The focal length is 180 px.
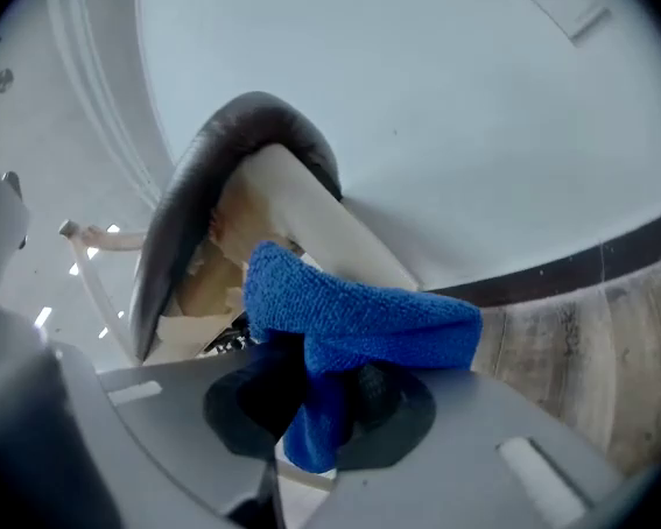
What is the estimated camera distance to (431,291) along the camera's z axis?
414 mm

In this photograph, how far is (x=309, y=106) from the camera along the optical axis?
0.28 metres

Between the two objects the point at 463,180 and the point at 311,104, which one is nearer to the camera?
the point at 463,180

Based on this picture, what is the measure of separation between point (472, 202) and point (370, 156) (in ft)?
0.63

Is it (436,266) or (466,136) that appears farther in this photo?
(436,266)

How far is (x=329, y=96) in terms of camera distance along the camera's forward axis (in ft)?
0.79

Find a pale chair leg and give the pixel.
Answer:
(327, 223)

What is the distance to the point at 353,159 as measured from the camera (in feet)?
1.03

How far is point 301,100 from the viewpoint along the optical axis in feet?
0.90

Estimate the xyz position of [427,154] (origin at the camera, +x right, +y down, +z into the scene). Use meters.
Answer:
(0.151, -0.168, 0.226)

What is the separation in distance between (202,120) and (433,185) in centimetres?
94.3

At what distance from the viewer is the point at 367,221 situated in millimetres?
406

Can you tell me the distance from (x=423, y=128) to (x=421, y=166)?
5.9 cm

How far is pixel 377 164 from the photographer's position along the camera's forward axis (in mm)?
292

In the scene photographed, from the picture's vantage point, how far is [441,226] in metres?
0.29

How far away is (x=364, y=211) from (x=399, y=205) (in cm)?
8.9

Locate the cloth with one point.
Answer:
[353, 317]

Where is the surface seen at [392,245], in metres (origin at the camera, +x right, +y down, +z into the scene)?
(0.147, -0.045, 0.406)

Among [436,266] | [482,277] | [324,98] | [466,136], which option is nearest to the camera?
[466,136]
